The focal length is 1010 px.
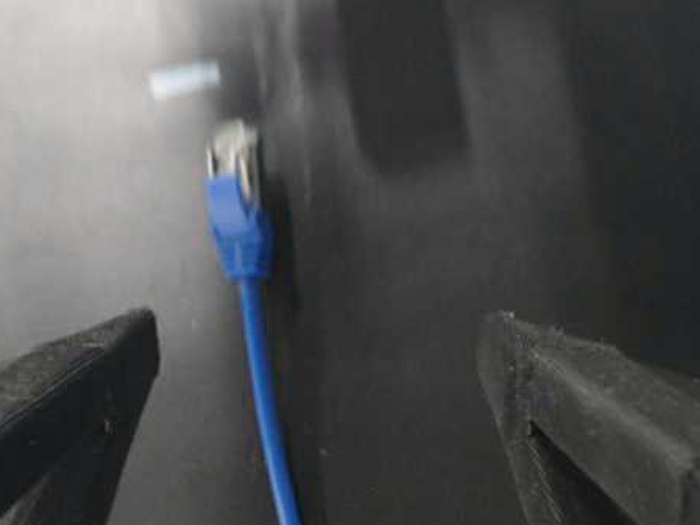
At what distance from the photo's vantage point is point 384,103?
0.25 meters

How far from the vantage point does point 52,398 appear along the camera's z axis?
0.11 m

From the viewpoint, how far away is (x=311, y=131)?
0.25 meters

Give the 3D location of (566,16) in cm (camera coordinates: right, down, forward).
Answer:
(5.3, -6.0, 25.1)

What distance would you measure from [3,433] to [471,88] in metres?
0.17

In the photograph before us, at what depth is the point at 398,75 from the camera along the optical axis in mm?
251

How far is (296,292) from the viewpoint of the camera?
234mm

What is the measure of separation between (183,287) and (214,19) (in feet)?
0.24

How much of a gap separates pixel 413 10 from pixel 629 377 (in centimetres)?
16.2

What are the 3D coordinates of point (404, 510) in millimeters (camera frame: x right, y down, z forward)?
(12, 53, 215)

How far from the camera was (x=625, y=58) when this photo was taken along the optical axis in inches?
9.66

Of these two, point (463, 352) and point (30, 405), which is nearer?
point (30, 405)

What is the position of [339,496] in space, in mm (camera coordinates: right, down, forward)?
(-2, 51, 218)

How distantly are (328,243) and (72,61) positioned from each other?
8.7cm

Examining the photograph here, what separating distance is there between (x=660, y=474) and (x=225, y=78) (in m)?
0.18

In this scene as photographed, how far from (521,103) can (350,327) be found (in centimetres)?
6.8

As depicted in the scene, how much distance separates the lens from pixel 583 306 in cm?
22.7

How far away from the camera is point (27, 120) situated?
25.9 cm

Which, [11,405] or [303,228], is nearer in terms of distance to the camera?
[11,405]

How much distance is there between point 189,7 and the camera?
26.5 cm

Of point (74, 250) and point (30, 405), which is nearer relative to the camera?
point (30, 405)
